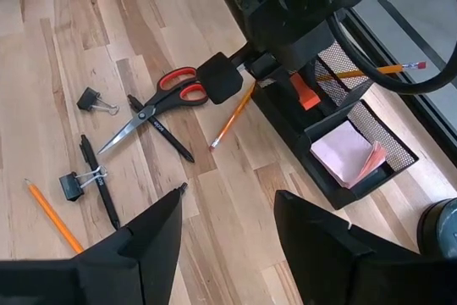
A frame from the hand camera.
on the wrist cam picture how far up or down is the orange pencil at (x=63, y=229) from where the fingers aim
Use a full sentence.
The vertical component of the orange pencil at (x=63, y=229)'s offset from the gripper axis, in the wrist image, is 14.3 cm down.

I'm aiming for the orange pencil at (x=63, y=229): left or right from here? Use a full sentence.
The orange pencil at (x=63, y=229) is positioned to the gripper's left.

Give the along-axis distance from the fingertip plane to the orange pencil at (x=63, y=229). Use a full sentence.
To be level with the orange pencil at (x=63, y=229), the gripper must still advance 17.7 cm.

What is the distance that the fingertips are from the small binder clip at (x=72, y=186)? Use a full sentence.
The small binder clip at (x=72, y=186) lies roughly 29.0 cm from the fingertips.

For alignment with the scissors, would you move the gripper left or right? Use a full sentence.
To reach the scissors, the hand has to go left.

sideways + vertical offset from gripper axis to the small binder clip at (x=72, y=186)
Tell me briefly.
Move 17.7 cm left and 10.2 cm down.

